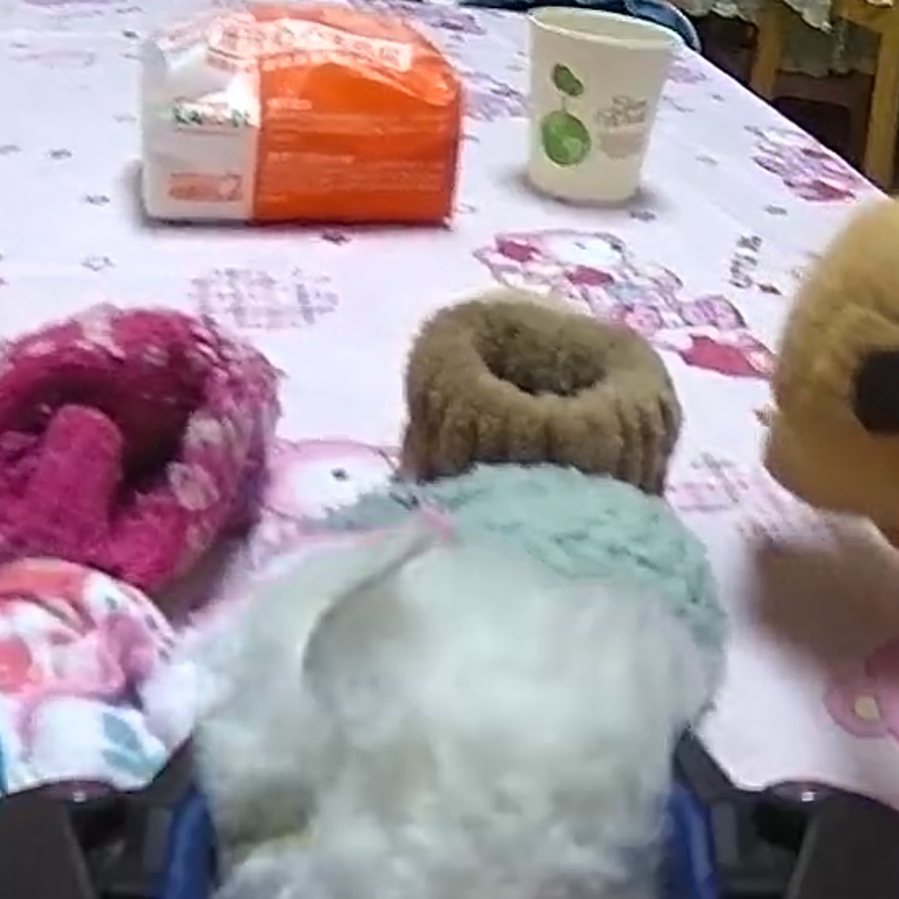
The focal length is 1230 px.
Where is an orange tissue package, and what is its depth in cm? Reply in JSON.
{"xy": [297, 110], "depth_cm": 44.5}
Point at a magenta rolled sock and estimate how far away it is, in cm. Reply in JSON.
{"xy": [110, 445], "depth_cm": 24.6}
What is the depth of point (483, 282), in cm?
44.1
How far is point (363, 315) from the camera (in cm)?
40.4
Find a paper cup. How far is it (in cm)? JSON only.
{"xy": [594, 99], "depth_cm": 50.8}
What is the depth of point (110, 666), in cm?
19.1
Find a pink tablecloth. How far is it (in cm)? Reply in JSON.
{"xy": [61, 232], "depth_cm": 44.1}
